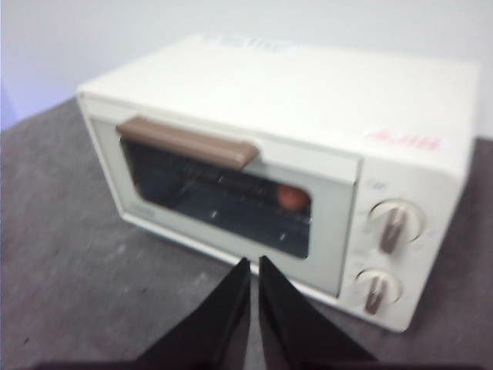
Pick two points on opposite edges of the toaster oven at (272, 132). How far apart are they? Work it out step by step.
Actual span ≈ 27.0 cm
Opposite edges: (222, 259), (307, 47)
Span in pixels = √((307 − 222)² + (259 − 47)²) = 228 px
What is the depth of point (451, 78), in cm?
32.9
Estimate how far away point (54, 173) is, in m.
0.604
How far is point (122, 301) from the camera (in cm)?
39.1
